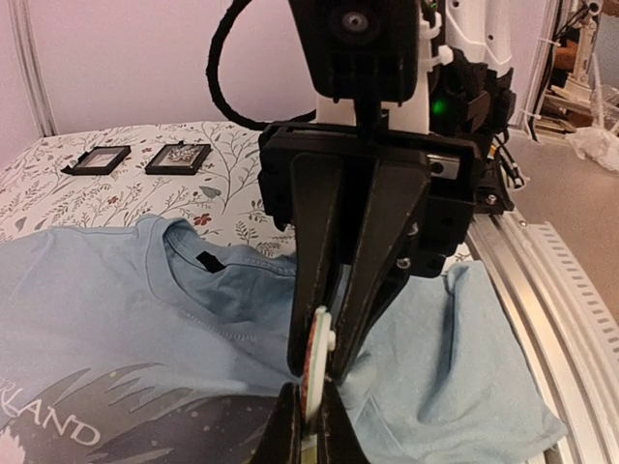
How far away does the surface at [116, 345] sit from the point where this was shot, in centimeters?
Somewhere near 19.7 centimeters.

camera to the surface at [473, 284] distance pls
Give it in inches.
It's 9.0 inches away.

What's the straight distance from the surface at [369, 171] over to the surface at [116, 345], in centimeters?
Approximately 20.3 centimeters.

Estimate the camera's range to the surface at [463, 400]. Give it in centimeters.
That's 16.4 centimeters.

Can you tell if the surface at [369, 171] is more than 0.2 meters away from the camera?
no

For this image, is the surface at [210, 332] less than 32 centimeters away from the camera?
yes

